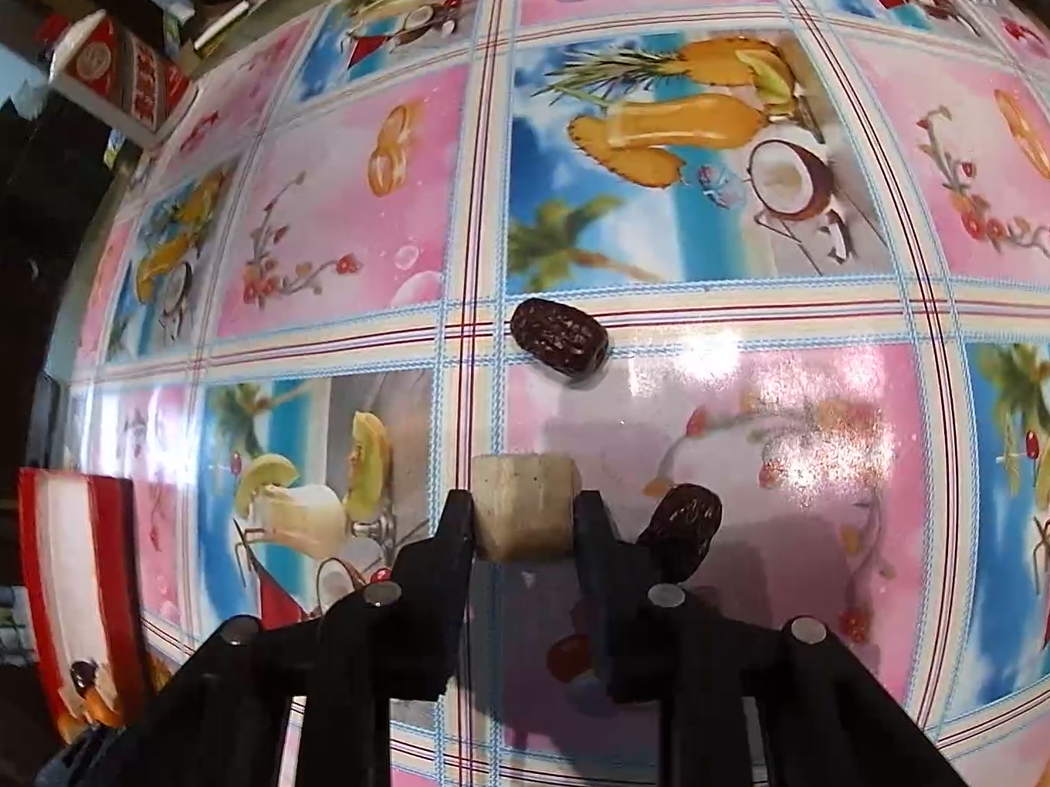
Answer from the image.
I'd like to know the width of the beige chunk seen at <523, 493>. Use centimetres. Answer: 2.4
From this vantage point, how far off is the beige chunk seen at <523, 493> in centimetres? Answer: 11.4
